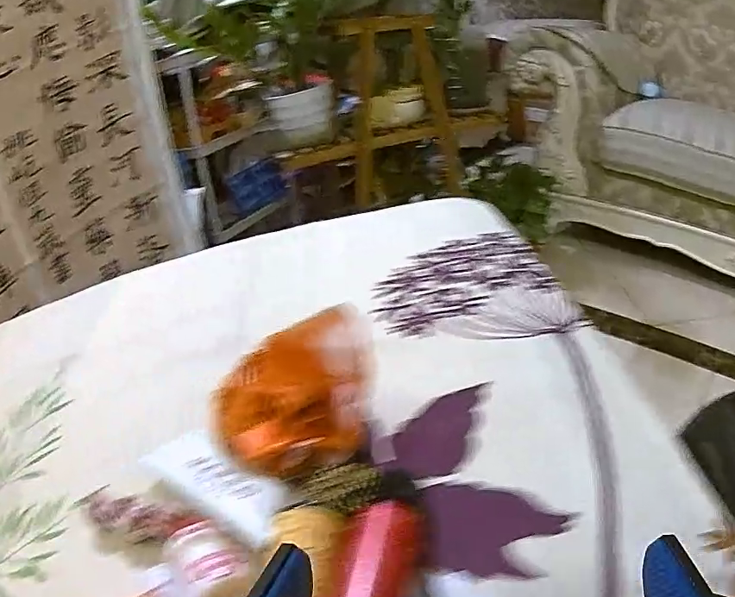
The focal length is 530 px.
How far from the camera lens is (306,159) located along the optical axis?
1.152m

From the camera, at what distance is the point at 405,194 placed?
1.386 m

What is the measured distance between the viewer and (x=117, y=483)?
0.225 m

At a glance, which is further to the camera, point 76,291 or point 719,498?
point 76,291

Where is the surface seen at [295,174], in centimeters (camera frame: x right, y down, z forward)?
(-21.6, -36.3, 151.0)

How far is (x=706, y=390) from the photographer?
39.35 inches

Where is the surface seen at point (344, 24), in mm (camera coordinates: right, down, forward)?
(-76, -596, 1041)

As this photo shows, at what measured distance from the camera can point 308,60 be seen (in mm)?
1196

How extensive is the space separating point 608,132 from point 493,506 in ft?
4.647

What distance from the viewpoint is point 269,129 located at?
1.196 meters

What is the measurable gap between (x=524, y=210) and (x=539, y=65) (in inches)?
18.38

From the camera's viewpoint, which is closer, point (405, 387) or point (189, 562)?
point (189, 562)

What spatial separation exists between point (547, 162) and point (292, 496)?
1533mm

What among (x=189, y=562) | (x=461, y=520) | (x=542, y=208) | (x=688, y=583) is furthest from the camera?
(x=542, y=208)

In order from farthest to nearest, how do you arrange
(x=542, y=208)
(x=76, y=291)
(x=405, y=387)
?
1. (x=542, y=208)
2. (x=76, y=291)
3. (x=405, y=387)

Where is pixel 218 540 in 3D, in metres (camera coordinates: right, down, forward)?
(-0.054, 0.079, 0.163)

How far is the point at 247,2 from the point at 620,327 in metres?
1.240

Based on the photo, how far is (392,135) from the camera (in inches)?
46.49

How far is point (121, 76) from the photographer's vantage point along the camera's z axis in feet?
2.872

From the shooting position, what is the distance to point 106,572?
0.595 feet

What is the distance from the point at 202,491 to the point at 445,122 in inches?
45.11

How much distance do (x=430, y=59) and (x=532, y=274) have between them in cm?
97.6

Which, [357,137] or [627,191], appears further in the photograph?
[627,191]
